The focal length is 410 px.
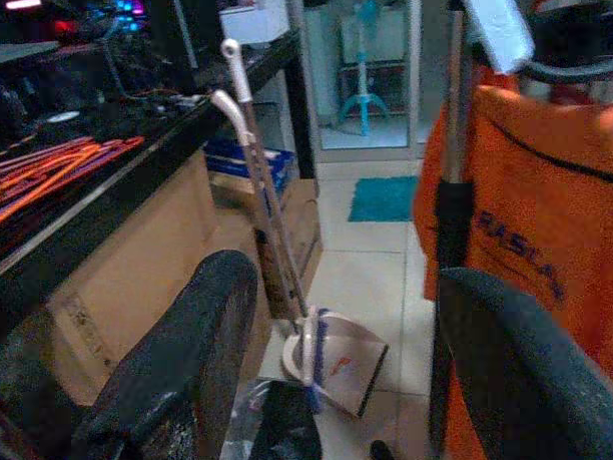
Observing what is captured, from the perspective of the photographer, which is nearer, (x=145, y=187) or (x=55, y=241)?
(x=55, y=241)

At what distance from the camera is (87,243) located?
0.53 meters

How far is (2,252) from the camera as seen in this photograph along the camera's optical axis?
0.43m

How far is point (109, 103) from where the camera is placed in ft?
2.64

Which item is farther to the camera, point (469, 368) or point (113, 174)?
point (113, 174)

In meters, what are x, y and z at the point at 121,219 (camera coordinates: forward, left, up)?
(0.590, 0.264, 0.014)

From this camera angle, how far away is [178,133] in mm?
719

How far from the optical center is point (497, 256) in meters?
0.35

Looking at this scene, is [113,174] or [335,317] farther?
[335,317]

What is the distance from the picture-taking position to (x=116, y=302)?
0.62 m

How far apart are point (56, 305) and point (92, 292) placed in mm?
59

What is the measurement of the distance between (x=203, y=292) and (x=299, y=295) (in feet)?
2.96

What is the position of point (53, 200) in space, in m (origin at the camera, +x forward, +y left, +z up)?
(0.517, 0.316, 0.036)

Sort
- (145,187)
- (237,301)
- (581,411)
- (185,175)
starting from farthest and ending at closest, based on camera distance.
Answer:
(185,175)
(145,187)
(237,301)
(581,411)

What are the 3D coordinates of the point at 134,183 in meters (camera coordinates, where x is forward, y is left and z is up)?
(0.611, 0.254, 0.068)

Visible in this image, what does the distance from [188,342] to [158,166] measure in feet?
2.12

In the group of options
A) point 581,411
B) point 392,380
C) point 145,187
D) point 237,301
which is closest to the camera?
point 581,411

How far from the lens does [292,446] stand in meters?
0.83

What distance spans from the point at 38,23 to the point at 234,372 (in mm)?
985

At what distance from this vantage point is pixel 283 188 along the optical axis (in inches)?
44.28

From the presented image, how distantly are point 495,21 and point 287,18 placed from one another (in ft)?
3.99

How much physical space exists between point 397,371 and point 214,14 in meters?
0.94

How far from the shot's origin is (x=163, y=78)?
79.0cm
